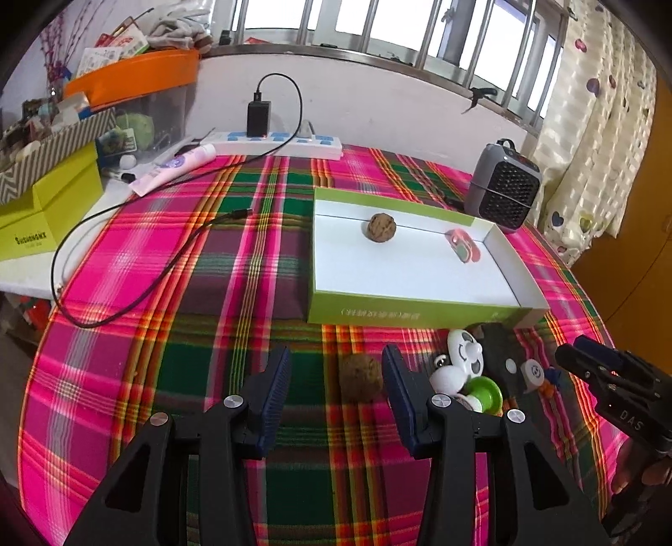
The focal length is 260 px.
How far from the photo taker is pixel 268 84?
1.401ft

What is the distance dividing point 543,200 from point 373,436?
867 mm

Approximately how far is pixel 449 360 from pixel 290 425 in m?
0.12

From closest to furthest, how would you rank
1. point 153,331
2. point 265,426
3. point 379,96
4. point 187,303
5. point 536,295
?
point 265,426
point 153,331
point 187,303
point 536,295
point 379,96

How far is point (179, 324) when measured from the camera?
0.16 m

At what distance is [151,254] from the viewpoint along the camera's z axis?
202mm

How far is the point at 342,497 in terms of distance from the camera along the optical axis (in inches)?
4.30

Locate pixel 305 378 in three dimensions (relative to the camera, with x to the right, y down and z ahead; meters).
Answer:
(-0.020, 0.059, 0.157)

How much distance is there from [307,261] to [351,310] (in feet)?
0.25

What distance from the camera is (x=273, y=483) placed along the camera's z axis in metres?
0.11

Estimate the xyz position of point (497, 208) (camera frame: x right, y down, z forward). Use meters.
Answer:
(0.241, -0.115, 0.320)

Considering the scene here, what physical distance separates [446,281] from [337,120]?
472 millimetres

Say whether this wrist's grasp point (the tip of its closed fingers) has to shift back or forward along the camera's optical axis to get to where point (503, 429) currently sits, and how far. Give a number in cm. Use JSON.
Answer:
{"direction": "back", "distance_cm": 7.1}

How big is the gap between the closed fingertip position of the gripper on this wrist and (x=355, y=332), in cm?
5.8

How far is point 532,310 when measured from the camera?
7.63 inches

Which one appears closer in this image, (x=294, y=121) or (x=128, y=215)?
(x=128, y=215)

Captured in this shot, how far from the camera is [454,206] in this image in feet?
1.24

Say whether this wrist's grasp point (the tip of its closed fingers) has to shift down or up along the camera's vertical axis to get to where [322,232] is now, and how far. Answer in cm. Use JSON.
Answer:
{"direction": "up", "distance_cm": 8.8}

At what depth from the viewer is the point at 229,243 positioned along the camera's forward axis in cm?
22.9

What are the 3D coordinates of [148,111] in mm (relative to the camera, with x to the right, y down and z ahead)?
(-330, -306, 286)

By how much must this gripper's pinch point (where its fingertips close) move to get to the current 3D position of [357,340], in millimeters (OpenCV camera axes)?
(15, 4, 52)

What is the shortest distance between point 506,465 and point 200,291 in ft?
0.70

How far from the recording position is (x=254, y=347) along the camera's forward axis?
6.50 inches

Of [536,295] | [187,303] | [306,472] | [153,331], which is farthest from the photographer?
[536,295]

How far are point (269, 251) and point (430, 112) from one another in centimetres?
55.4

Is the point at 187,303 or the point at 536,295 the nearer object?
the point at 187,303

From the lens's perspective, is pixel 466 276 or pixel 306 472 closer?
pixel 306 472
